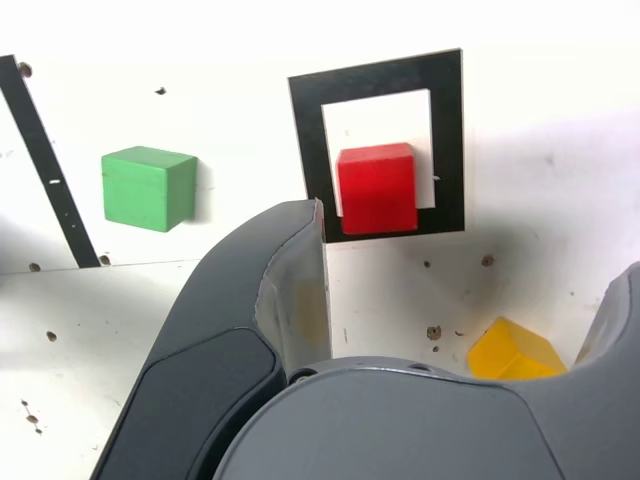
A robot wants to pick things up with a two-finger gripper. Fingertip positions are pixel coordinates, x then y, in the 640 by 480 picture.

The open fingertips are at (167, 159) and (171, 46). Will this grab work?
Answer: No

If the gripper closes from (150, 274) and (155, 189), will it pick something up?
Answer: No

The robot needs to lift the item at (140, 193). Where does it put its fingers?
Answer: [[143, 236], [152, 115]]

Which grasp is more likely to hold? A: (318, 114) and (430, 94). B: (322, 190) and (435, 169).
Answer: B

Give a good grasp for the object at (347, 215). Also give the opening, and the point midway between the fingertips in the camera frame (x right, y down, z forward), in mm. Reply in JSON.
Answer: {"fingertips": [[325, 185], [430, 177]], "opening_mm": 62, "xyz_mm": [36, -35, 233]}

